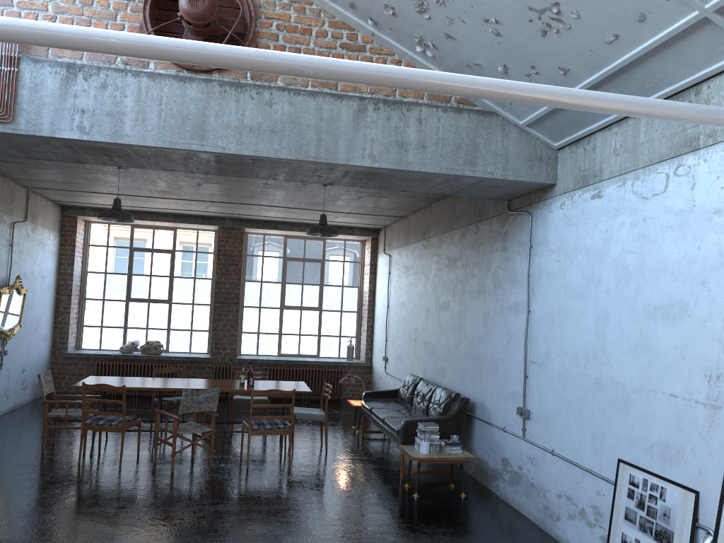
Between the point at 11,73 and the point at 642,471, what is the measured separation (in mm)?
6046

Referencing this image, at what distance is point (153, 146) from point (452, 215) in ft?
16.5

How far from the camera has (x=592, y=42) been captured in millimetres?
4578

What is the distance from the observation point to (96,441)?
8.88 meters

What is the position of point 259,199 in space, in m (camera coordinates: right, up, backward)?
(-1.80, 1.28, -11.04)

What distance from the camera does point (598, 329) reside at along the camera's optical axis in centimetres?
543

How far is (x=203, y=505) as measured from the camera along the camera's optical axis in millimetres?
6353

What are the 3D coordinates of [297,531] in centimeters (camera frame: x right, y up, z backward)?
(-60, -239, -577)

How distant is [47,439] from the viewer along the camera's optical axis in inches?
349

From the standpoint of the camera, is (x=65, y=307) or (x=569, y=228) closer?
(x=569, y=228)

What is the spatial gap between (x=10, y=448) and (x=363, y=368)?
764 centimetres

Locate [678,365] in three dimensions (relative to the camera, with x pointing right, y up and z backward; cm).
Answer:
(223, -66, -443)

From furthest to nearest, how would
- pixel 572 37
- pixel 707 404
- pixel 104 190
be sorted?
pixel 104 190 > pixel 572 37 > pixel 707 404

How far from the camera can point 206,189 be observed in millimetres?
10380

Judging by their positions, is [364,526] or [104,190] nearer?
[364,526]

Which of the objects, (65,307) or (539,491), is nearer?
(539,491)

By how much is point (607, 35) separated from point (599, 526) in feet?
12.8

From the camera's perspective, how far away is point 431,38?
18.4 feet

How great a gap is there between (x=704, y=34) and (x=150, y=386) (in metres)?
7.29

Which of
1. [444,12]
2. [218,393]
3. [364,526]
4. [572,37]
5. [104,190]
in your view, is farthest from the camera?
[104,190]

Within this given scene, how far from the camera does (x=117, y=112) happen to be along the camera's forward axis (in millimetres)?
5525

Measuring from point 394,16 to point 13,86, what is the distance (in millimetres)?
3353

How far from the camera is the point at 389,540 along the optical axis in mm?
5660
